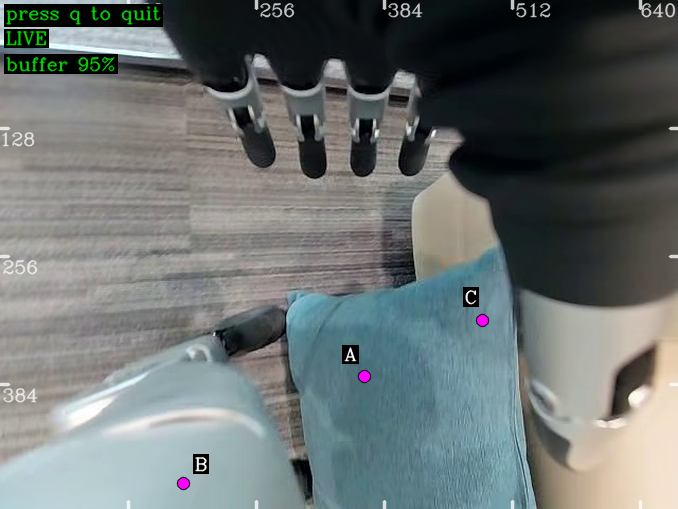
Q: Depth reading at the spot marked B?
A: about 132 mm
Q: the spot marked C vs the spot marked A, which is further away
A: the spot marked A
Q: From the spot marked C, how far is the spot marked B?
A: about 256 mm
